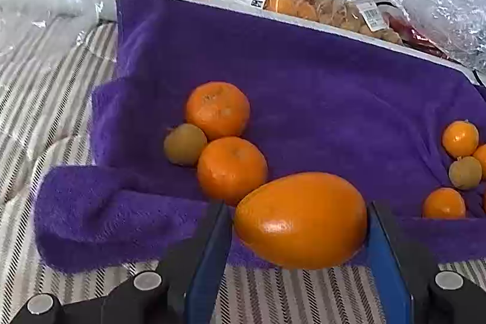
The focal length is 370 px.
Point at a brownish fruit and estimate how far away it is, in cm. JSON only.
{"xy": [184, 143], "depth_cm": 20.5}
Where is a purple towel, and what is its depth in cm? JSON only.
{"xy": [321, 77], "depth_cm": 33.3}
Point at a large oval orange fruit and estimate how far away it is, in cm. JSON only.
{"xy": [301, 219], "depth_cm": 10.4}
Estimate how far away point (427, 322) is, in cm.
6.8
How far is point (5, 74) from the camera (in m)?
0.216
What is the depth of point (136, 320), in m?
0.062
